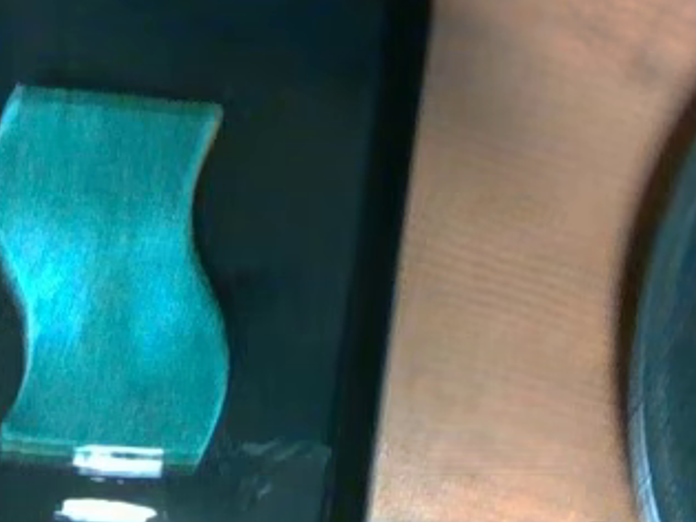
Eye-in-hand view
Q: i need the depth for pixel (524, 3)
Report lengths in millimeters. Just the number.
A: 282
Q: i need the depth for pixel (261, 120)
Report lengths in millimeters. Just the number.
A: 260
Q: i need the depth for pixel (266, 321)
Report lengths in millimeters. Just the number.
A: 257
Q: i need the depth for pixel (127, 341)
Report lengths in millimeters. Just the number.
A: 226
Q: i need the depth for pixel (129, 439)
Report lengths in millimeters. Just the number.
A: 223
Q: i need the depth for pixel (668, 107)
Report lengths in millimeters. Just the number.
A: 290
